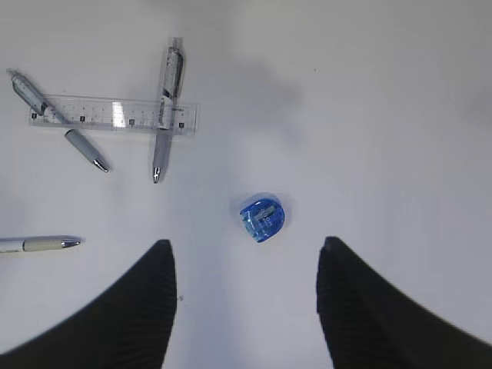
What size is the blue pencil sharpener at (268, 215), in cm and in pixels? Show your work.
True span ≈ 4.0 cm
Opposite edges: (247, 229), (282, 207)
Span in pixels = √((282 − 247)² + (229 − 207)²) = 41 px
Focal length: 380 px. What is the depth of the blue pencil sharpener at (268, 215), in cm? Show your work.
Distance from the camera = focal length × true span ÷ span in pixels = 380 × 4.0 ÷ 41 = 37.1 cm
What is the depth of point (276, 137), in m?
0.38
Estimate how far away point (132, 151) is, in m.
0.39
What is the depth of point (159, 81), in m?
0.39
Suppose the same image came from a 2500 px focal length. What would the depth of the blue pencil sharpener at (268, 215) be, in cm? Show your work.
Distance from the camera = focal length × true span ÷ span in pixels = 2500 × 4.0 ÷ 41 = 243.9 cm
